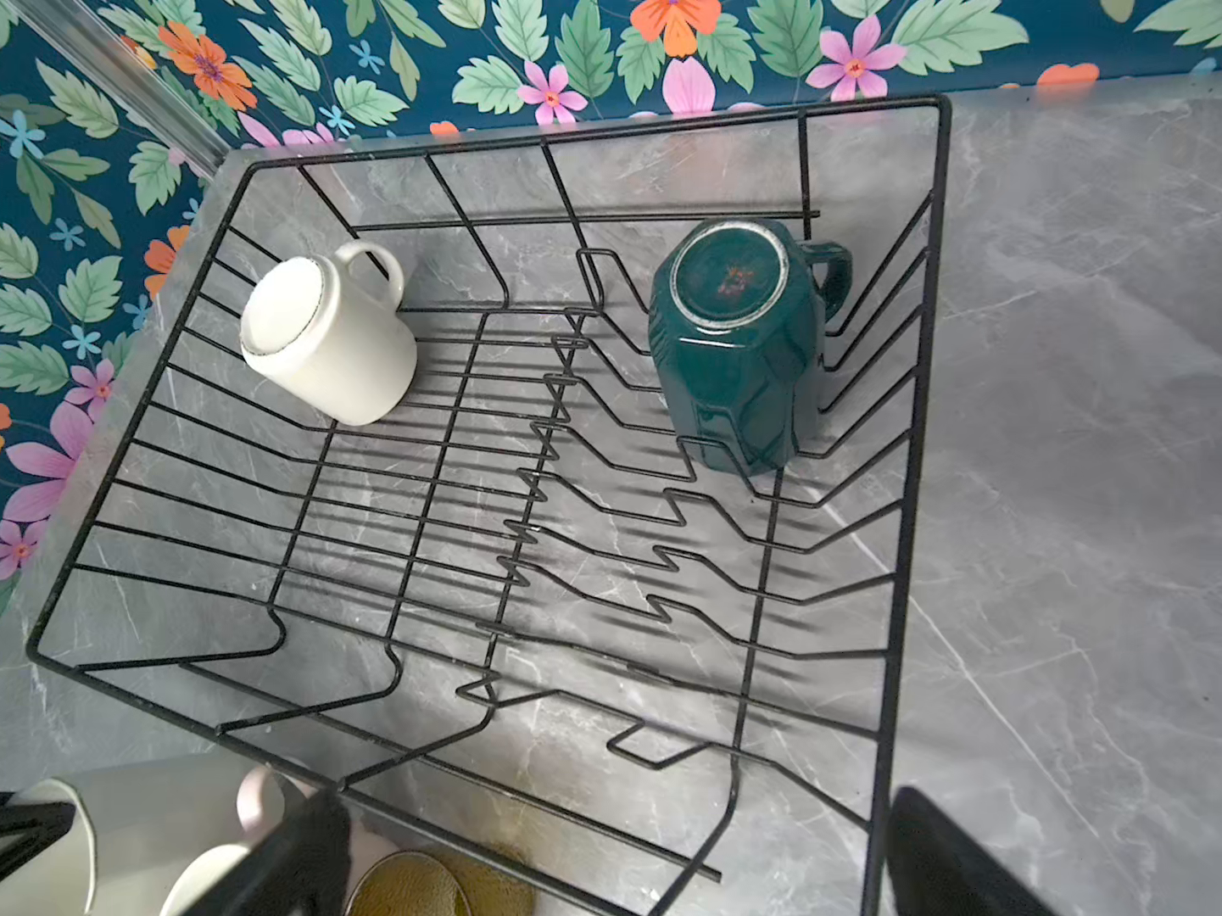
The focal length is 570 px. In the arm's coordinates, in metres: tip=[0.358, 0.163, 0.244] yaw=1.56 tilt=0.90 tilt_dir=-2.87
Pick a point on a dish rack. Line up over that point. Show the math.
Dish rack: at (569, 645)
Going straight down, the gripper lands at: (747, 773)
Gap right in the image ≈ -0.095 m
Gap up in the image ≈ 0.063 m
Image right, in the arm's axes = (cos(yaw), sin(yaw)) = (cos(1.56), sin(1.56)) = (0.011, 1.000)
Image up, in the arm's axes = (-sin(yaw), cos(yaw)) = (-1.000, 0.011)
Move = gap right × image right + gap up × image up = -0.095 × (0.011, 1.000) + 0.063 × (-1.000, 0.011) = (-0.064, -0.094) m
Goal = tip + move = (0.358, 0.163) + (-0.064, -0.094) = (0.294, 0.069) m
Distance to move = √((-0.064)² + (-0.094)²) = 0.114 m
Already lined up (within 0.02 m)? 0.114 ≥ 0.02, so no
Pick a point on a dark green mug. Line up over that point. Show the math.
Dark green mug: at (744, 309)
Going straight down, the gripper lands at: (747, 773)
Gap right in the image ≈ 0.027 m
Gap up in the image ≈ 0.157 m
Image right, in the arm's axes = (cos(yaw), sin(yaw)) = (cos(1.56), sin(1.56)) = (0.011, 1.000)
Image up, in the arm's axes = (-sin(yaw), cos(yaw)) = (-1.000, 0.011)
Move = gap right × image right + gap up × image up = 0.027 × (0.011, 1.000) + 0.157 × (-1.000, 0.011) = (-0.157, 0.029) m
Goal = tip + move = (0.358, 0.163) + (-0.157, 0.029) = (0.201, 0.192) m
Distance to move = √((-0.157)² + 0.029²) = 0.160 m
Already lined up (within 0.02 m)? 0.160 ≥ 0.02, so no
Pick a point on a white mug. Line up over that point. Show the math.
White mug: at (326, 341)
Going straight down, the gripper lands at: (747, 773)
Gap right in the image ≈ -0.222 m
Gap up in the image ≈ 0.227 m
Image right, in the arm's axes = (cos(yaw), sin(yaw)) = (cos(1.56), sin(1.56)) = (0.011, 1.000)
Image up, in the arm's axes = (-sin(yaw), cos(yaw)) = (-1.000, 0.011)
Move = gap right × image right + gap up × image up = -0.222 × (0.011, 1.000) + 0.227 × (-1.000, 0.011) = (-0.229, -0.220) m
Goal = tip + move = (0.358, 0.163) + (-0.229, -0.220) = (0.129, -0.057) m
Distance to move = √((-0.229)² + (-0.220)²) = 0.318 m
Already lined up (within 0.02 m)? 0.318 ≥ 0.02, so no
